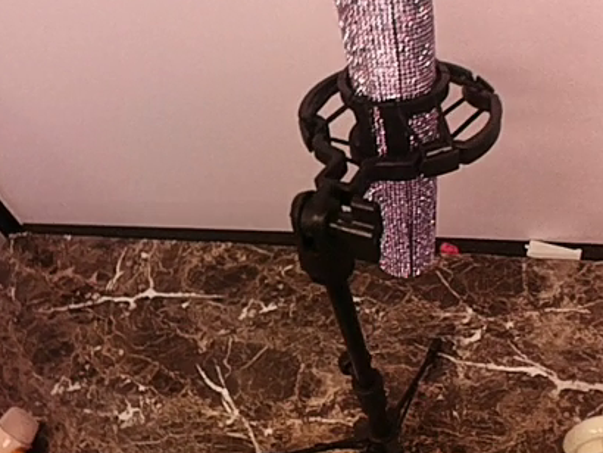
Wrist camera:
how far past pixel (346, 12) is pixel (455, 400), depth-wise 0.227 m
how far past pixel (315, 118) is pixel (288, 169), depth-wise 0.316 m
Distance from pixel (18, 174) to pixel (455, 400)? 0.681 m
what depth is pixel (137, 289) at 0.609 m
From where this photo was taken, how far away is pixel (140, 130)? 0.560 m
At what distance from the camera does pixel (18, 174) appear? 0.693 m
what is distance between pixel (315, 118) and pixel (288, 169) 0.317 m
How far are pixel (346, 12) and pixel (137, 289) from each other? 0.500 m
